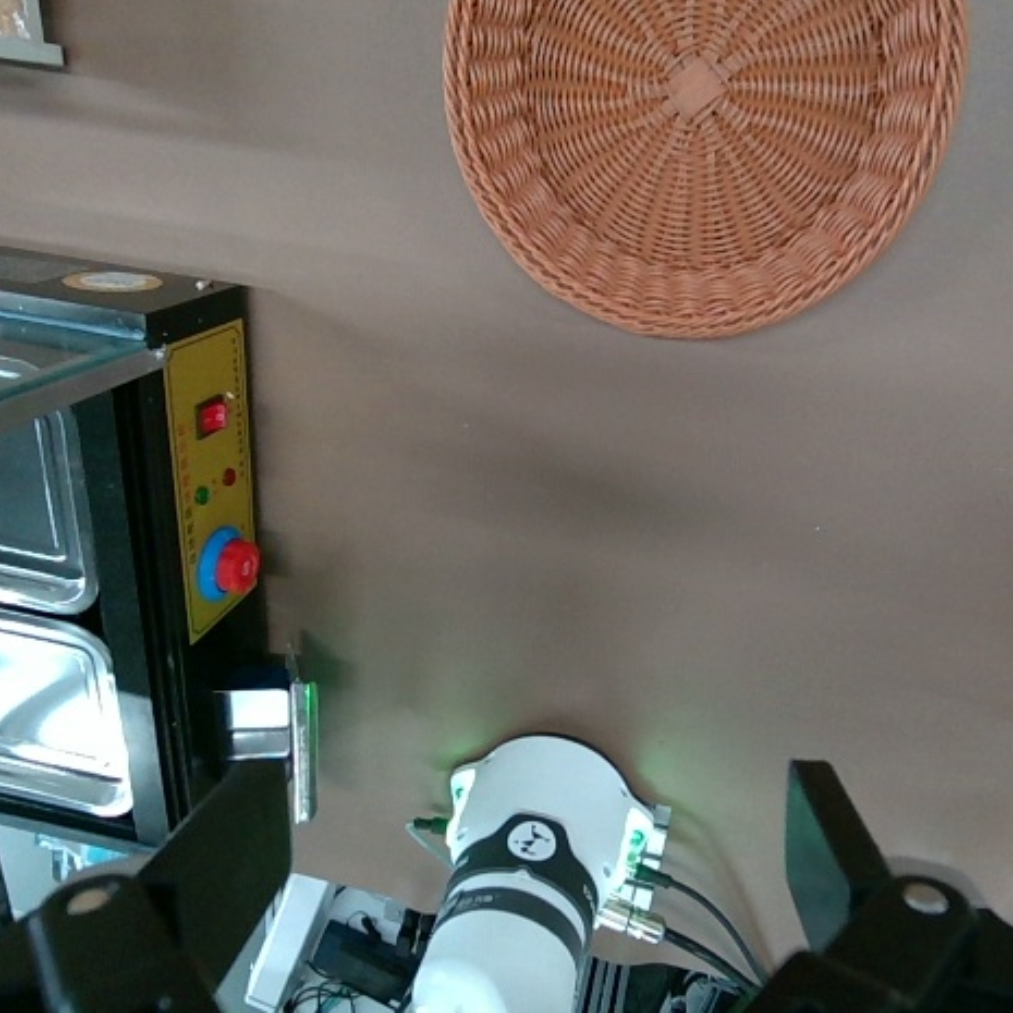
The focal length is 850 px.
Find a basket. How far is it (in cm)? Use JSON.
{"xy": [706, 138], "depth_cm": 52.6}
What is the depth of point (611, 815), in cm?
70.7
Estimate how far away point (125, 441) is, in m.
0.543
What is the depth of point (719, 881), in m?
0.795
